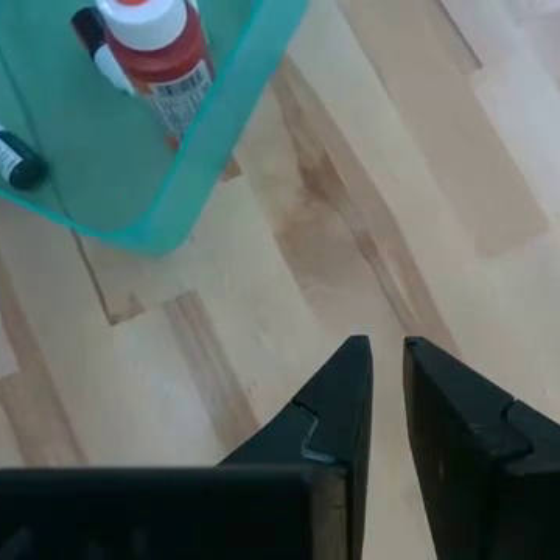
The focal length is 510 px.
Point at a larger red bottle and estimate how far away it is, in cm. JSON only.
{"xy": [157, 44], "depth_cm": 17.2}
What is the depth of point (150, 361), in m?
0.236
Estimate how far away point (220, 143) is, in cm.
24.1
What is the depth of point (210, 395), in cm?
23.5
